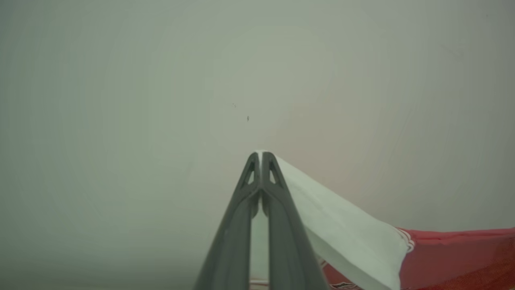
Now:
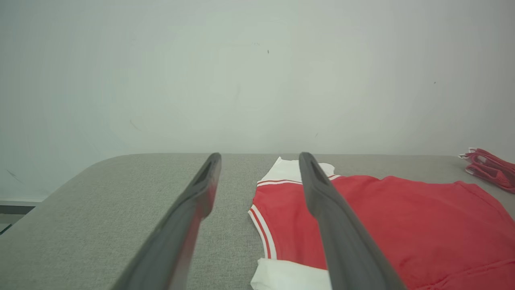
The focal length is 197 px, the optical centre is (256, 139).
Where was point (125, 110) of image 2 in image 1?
out of view
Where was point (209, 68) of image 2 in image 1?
[155, 137]
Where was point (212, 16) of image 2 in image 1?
[178, 59]
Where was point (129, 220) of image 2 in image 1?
out of view
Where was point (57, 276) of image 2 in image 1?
out of view
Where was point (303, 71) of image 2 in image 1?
[303, 166]
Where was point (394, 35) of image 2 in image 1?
[422, 139]
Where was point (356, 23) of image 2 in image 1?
[382, 116]
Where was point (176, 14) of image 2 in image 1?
[115, 41]
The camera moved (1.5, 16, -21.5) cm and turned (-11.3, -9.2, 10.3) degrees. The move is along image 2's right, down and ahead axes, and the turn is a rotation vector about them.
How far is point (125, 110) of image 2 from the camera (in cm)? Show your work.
Match in image 1: out of view, so can't triangulate
Depth ≈ 58.3 cm
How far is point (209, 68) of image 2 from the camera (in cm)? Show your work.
Match in image 1: (155, 137)
Lens distortion: small
Corrected for the turn = (155, 137) rotated by (11.3, 9.2, -10.3) degrees = (189, 114)
Shift in y = 114 - 68 = 46 px
Pixels from centre = 114 - 139 = -25 px
Depth = (focal length * move down - pixels from centre * move ahead) / shift = (197 * 16 - (-25) * (-21.5)) / 46 = (3152 - 537.5) / 46 = 2614.5 / 46 = 56.8 cm
